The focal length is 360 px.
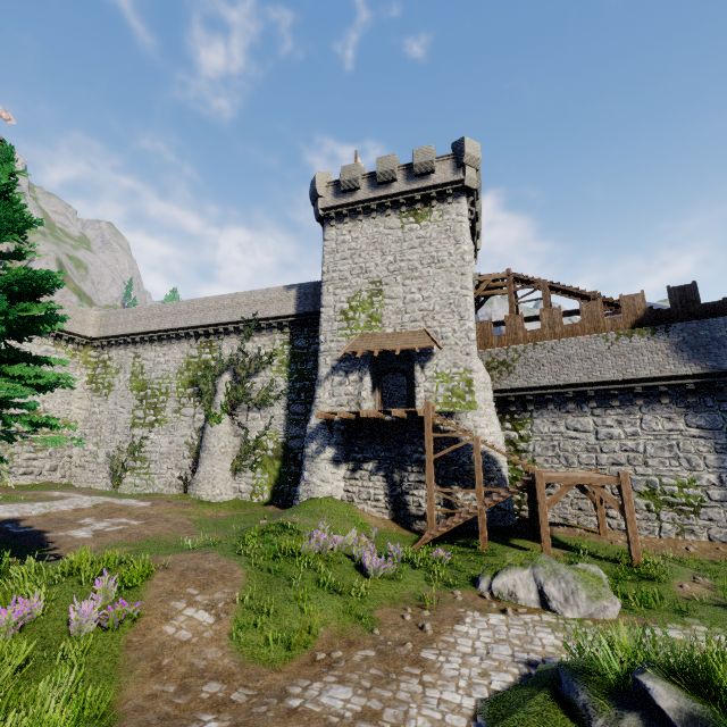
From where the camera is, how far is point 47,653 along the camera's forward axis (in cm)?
680

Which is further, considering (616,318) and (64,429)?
(64,429)

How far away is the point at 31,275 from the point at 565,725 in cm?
1353

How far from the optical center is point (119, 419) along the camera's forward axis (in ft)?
103

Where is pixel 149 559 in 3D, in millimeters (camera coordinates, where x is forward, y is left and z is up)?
(11000, 6480, -5930)

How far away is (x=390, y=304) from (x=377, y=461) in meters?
9.58

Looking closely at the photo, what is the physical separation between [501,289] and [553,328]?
653cm

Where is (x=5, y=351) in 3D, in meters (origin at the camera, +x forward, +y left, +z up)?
(9.23, 9.10, 0.30)

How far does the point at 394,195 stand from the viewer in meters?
24.1

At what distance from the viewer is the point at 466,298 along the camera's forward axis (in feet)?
70.3

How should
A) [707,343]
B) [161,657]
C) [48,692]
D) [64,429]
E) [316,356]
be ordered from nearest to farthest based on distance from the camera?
[48,692] < [161,657] < [707,343] < [316,356] < [64,429]

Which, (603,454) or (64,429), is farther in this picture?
(64,429)

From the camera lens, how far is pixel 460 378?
806 inches

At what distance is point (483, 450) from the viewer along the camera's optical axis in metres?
19.1

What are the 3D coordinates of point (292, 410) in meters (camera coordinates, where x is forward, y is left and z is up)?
(26.61, 5.20, -3.45)

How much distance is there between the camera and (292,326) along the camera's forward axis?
28266 millimetres

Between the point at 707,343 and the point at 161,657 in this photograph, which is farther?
the point at 707,343

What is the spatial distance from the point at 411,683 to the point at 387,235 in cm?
2247

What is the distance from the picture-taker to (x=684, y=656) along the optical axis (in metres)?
4.96

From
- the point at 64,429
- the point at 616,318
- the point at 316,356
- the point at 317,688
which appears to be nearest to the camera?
the point at 317,688

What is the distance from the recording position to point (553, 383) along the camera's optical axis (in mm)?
20125

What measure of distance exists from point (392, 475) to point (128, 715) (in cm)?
1591

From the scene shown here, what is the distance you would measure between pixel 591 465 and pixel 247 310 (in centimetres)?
2552
